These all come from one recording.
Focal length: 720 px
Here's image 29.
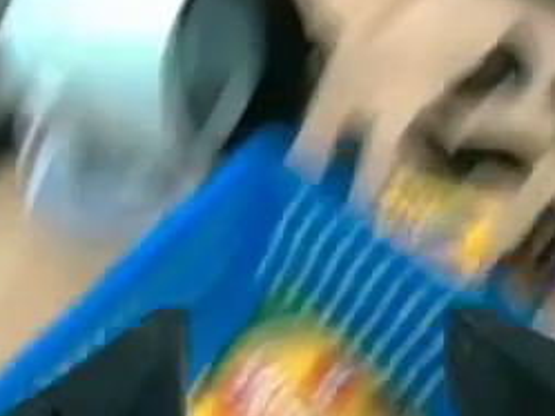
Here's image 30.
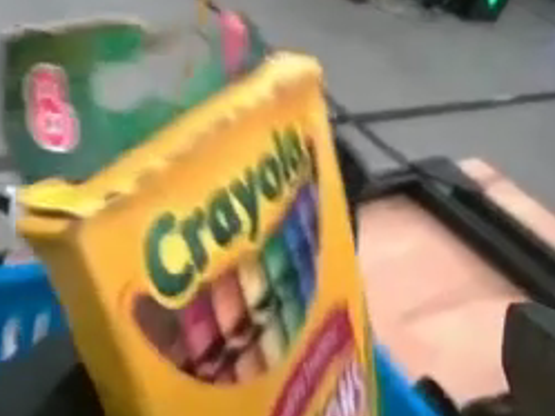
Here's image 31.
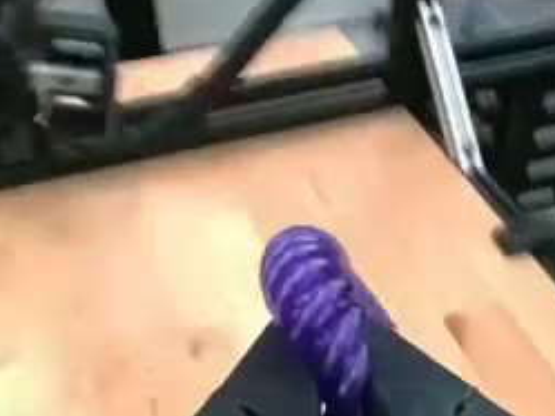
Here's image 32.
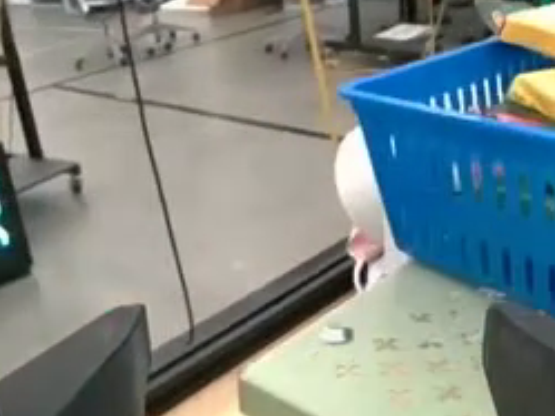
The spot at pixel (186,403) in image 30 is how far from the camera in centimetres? About 8.4 centimeters
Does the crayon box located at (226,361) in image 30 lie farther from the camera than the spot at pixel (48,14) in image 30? Nope
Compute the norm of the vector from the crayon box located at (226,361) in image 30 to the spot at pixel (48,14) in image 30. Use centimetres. About 280.3 centimeters
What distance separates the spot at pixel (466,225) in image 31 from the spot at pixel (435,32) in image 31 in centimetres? About 17.8 centimeters
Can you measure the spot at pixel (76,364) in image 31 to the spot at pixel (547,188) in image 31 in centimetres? About 55.8 centimeters
